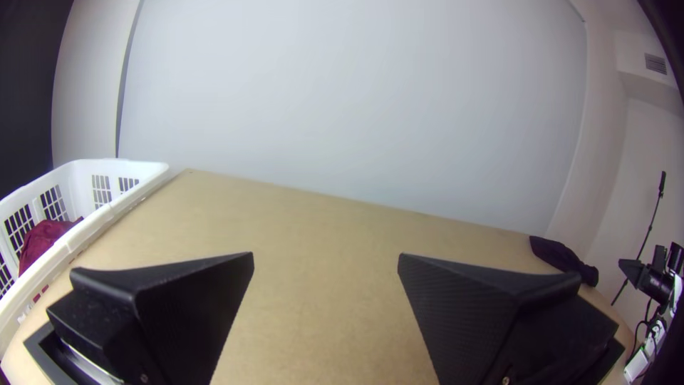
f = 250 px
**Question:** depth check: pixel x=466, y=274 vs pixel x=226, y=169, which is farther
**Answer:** pixel x=226, y=169

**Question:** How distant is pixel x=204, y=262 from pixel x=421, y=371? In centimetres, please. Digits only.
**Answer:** 23.3

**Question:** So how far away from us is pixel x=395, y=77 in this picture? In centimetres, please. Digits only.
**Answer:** 59.6

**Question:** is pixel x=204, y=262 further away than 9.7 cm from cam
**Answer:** no

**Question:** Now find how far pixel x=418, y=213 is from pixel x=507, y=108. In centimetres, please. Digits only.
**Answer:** 52.0

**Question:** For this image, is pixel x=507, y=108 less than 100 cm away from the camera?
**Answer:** yes

